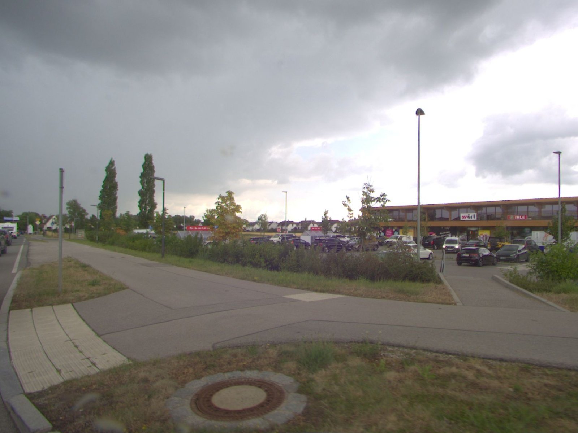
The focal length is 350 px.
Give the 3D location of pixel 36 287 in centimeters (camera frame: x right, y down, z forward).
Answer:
(-578, 158, 854)

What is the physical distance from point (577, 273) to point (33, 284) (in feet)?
49.4

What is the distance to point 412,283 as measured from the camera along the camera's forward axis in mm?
9592

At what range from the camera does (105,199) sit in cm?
7317

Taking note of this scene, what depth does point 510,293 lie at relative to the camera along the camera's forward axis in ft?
28.0

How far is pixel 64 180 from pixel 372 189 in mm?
11255

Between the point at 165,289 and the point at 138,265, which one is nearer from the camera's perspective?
the point at 165,289

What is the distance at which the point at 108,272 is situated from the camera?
11.7 metres

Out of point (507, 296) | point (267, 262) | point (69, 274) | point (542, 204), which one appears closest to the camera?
point (507, 296)

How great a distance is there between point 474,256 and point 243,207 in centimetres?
1756

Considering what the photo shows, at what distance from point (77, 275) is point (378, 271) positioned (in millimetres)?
9172

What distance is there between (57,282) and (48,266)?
5.51 meters

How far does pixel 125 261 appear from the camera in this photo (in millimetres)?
17516

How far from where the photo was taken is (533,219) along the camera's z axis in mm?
61880

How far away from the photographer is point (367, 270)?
1166 centimetres

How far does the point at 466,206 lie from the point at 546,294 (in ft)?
232

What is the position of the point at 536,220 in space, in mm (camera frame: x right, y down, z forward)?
(39621, 598, 54193)

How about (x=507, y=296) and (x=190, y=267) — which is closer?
(x=507, y=296)

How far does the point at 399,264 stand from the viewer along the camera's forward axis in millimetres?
11298

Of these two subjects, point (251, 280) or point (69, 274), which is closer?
point (251, 280)

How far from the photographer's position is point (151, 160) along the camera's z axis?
257ft

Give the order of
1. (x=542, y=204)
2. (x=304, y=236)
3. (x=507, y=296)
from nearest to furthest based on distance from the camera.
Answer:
(x=507, y=296)
(x=304, y=236)
(x=542, y=204)

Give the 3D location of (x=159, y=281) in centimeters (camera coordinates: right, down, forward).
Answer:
(-348, 171, 983)
